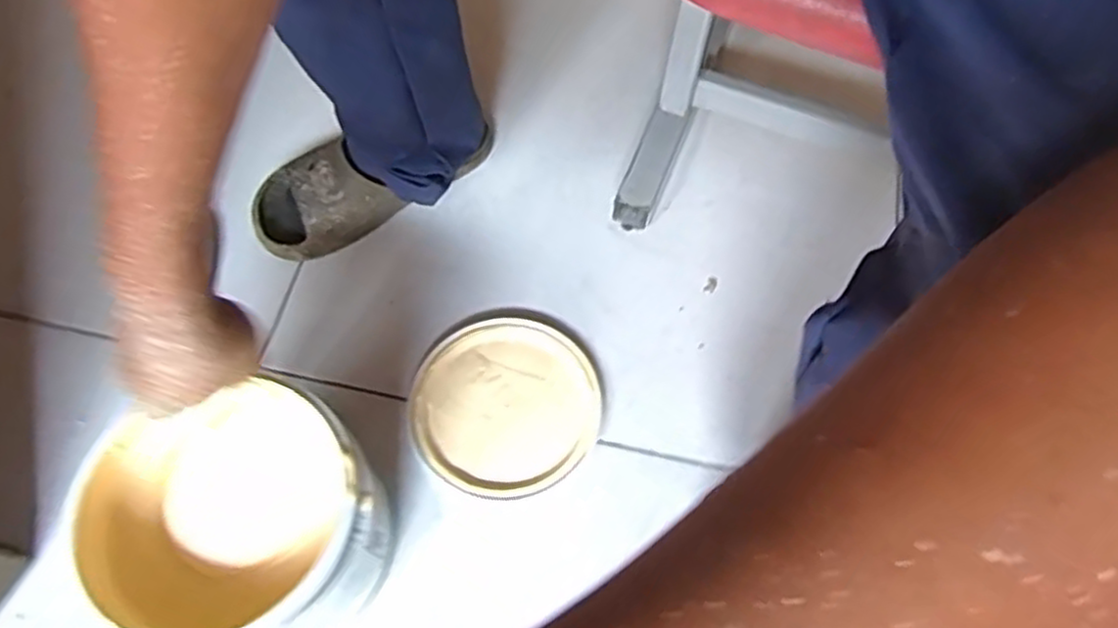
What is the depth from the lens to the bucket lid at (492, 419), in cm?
69.8
